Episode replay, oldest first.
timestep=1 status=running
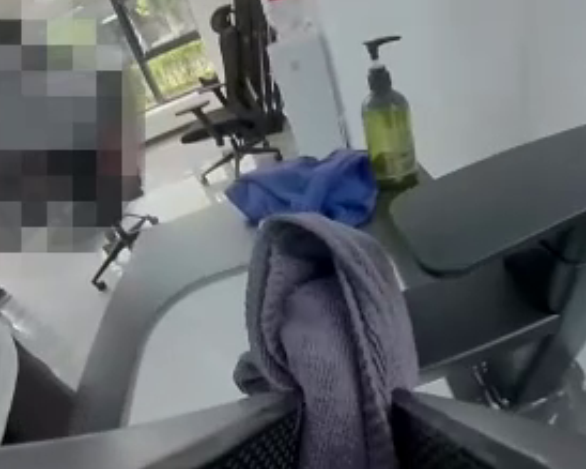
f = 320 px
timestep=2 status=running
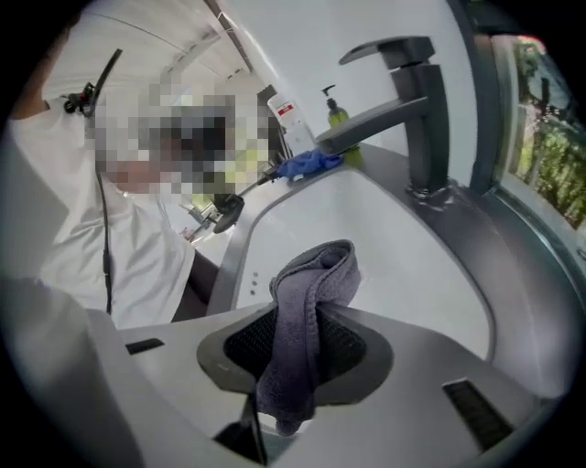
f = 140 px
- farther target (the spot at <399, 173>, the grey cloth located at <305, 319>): The spot at <399, 173>.
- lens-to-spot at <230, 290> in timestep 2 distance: 10 inches.
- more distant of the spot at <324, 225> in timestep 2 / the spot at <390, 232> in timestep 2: The spot at <324, 225> in timestep 2.
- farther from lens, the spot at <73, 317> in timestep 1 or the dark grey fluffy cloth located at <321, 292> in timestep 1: The spot at <73, 317> in timestep 1.
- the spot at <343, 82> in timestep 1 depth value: 58 inches.
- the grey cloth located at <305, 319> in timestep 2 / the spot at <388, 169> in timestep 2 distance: 11 inches.
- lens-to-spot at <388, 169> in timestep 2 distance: 9 inches.
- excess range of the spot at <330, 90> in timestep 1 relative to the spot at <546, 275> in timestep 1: 64 inches.
